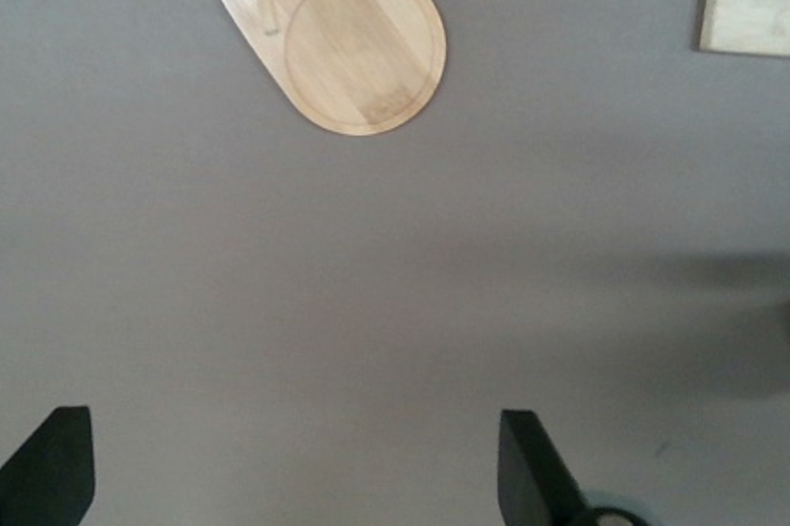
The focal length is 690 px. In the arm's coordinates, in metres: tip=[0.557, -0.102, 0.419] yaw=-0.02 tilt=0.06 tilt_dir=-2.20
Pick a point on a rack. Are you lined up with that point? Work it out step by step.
Rack: pixel (334, 22)
Where the gripper would land: (344, 191)
Gap right in the image: about -0.005 m
Gap up in the image: about 0.139 m
Image right, in the arm's axes = (cos(yaw), sin(yaw)) = (cos(-0.02), sin(-0.02)) = (1.000, -0.020)
Image up, in the arm's axes = (-sin(yaw), cos(yaw)) = (0.020, 1.000)
Move = gap right * image right + gap up * image up = -0.005 * (1.000, -0.020) + 0.139 * (0.020, 1.000) = (-0.002, 0.139) m
Target = tip + move = (0.557, -0.102) + (-0.002, 0.139) = (0.555, 0.037) m
Distance to move = sqrt((-0.002)^2 + 0.139^2) = 0.139 m
Lined up (within 0.02 m)? 0.139 >= 0.02, so no
